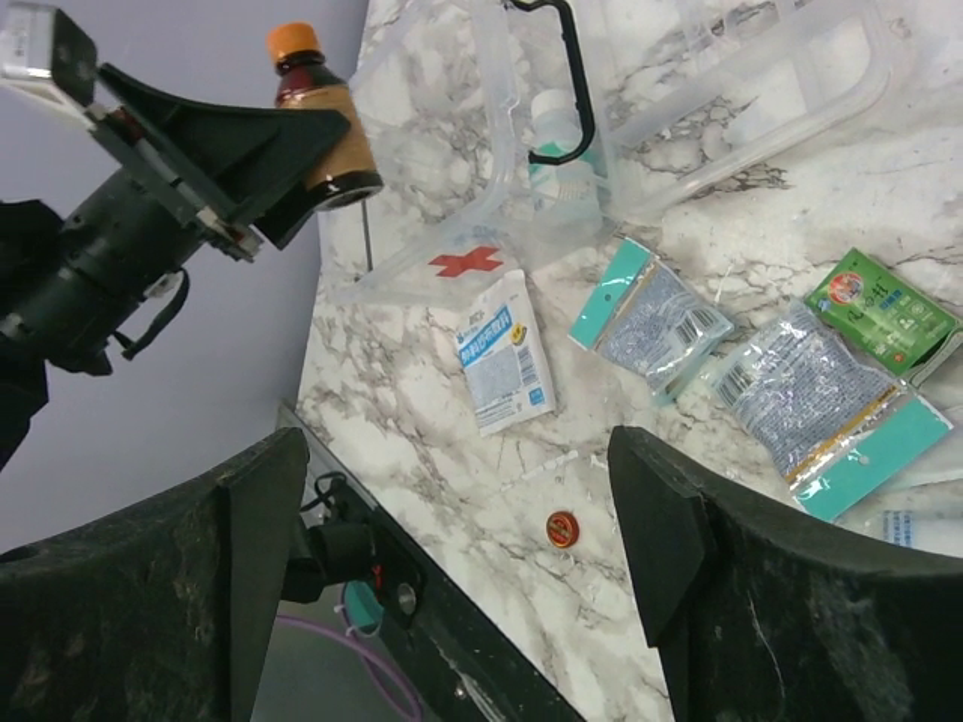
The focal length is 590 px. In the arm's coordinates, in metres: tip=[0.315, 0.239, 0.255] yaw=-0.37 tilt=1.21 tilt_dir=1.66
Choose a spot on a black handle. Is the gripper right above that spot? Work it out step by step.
Black handle: at (587, 142)
Going straight down, the gripper lands at: (811, 429)
Error right in the picture ≈ -0.086 m
Error up in the picture ≈ 0.165 m
Picture right, in the arm's axes = (cos(yaw), sin(yaw)) = (cos(-0.37), sin(-0.37)) = (0.932, -0.362)
Picture up, in the arm's axes = (-sin(yaw), cos(yaw)) = (0.362, 0.932)
Move = error right · picture right + error up · picture up = -0.086 · (0.932, -0.362) + 0.165 · (0.362, 0.932) = (-0.020, 0.185) m
New position = tip + move = (0.315, 0.239) + (-0.020, 0.185) = (0.295, 0.424) m
Distance to move = √((-0.020)² + 0.185²) = 0.186 m
Lined up (within 0.02 m)? 0.186 ≥ 0.02, so no
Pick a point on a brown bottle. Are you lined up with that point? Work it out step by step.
Brown bottle: at (346, 179)
Going straight down, the gripper lands at: (811, 429)
Error right in the picture ≈ -0.173 m
Error up in the picture ≈ 0.143 m
Picture right, in the arm's axes = (cos(yaw), sin(yaw)) = (cos(-0.37), sin(-0.37)) = (0.932, -0.362)
Picture up, in the arm's axes = (-sin(yaw), cos(yaw)) = (0.362, 0.932)
Move = error right · picture right + error up · picture up = -0.173 · (0.932, -0.362) + 0.143 · (0.362, 0.932) = (-0.109, 0.196) m
New position = tip + move = (0.315, 0.239) + (-0.109, 0.196) = (0.206, 0.435) m
Distance to move = √((-0.109)² + 0.196²) = 0.224 m
Lined up (within 0.02 m)? 0.224 ≥ 0.02, so no
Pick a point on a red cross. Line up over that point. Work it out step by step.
Red cross: at (476, 259)
Going straight down, the gripper lands at: (811, 429)
Error right in the picture ≈ -0.199 m
Error up in the picture ≈ 0.124 m
Picture right, in the arm's axes = (cos(yaw), sin(yaw)) = (cos(-0.37), sin(-0.37)) = (0.932, -0.362)
Picture up, in the arm's axes = (-sin(yaw), cos(yaw)) = (0.362, 0.932)
Move = error right · picture right + error up · picture up = -0.199 · (0.932, -0.362) + 0.124 · (0.362, 0.932) = (-0.141, 0.188) m
New position = tip + move = (0.315, 0.239) + (-0.141, 0.188) = (0.174, 0.427) m
Distance to move = √((-0.141)² + 0.188²) = 0.235 m
Lined up before the move (within 0.02 m)? 0.235 ≥ 0.02, so no
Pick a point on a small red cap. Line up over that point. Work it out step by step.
Small red cap: at (560, 527)
Going straight down, the gripper lands at: (811, 429)
Error right in the picture ≈ -0.181 m
Error up in the picture ≈ -0.068 m
Picture right, in the arm's axes = (cos(yaw), sin(yaw)) = (cos(-0.37), sin(-0.37)) = (0.932, -0.362)
Picture up, in the arm's axes = (-sin(yaw), cos(yaw)) = (0.362, 0.932)
Move = error right · picture right + error up · picture up = -0.181 · (0.932, -0.362) + (-0.068) · (0.362, 0.932) = (-0.193, 0.002) m
New position = tip + move = (0.315, 0.239) + (-0.193, 0.002) = (0.122, 0.241) m
Distance to move = √((-0.193)² + 0.002²) = 0.193 m
Lined up before the move (within 0.02 m)? 0.193 ≥ 0.02, so no
